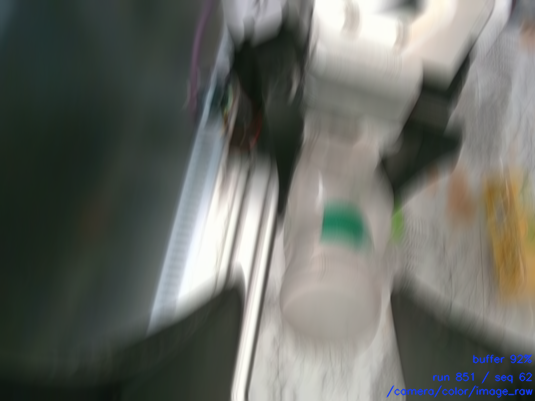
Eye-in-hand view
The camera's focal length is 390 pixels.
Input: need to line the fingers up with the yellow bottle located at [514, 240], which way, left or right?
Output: Right
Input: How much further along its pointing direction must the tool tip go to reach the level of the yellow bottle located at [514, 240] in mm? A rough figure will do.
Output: About 237 millimeters
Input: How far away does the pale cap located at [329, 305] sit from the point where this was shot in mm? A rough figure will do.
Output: About 147 millimeters
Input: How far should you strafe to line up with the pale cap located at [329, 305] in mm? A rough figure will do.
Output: 5 millimeters right
